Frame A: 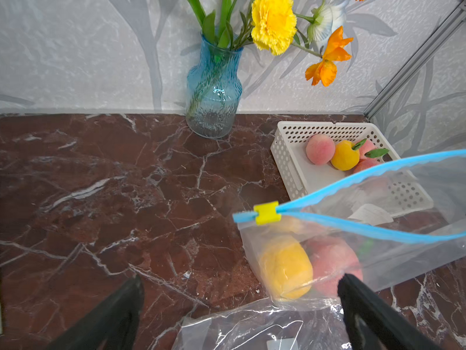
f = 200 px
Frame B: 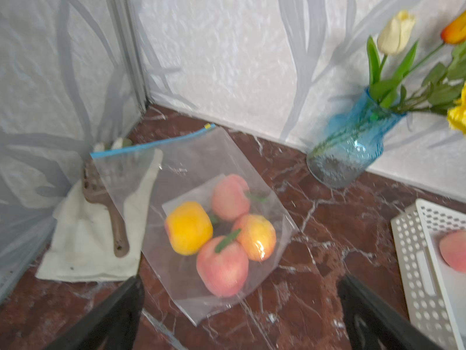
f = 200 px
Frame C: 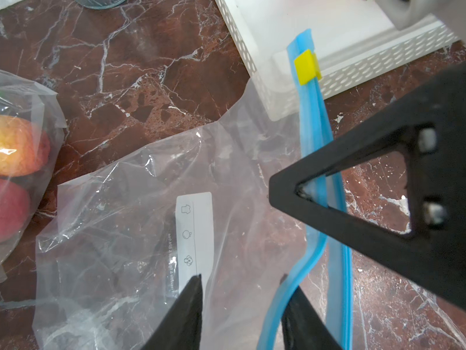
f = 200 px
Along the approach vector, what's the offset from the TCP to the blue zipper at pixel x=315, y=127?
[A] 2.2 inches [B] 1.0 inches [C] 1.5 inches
C
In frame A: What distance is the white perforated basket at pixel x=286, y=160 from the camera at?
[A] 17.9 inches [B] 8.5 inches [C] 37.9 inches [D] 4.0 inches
A
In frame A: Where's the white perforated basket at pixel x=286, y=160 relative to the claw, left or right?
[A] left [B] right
B
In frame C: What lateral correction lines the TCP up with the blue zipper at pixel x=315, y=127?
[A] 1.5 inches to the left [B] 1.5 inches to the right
B
